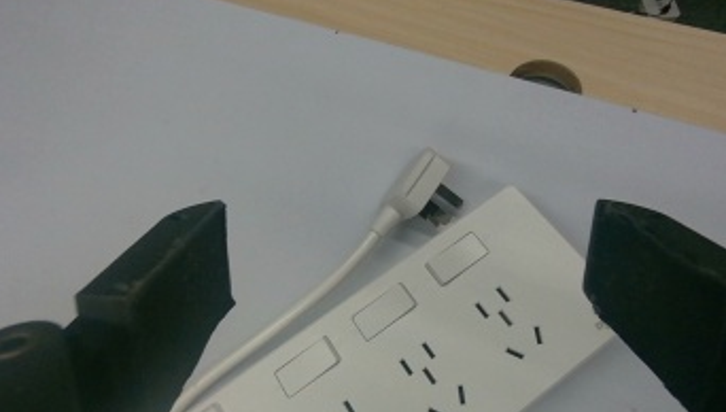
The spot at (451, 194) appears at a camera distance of 0.254 meters.
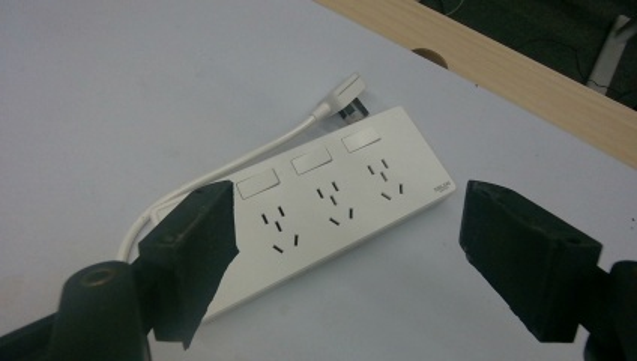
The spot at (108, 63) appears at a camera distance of 0.299 meters.
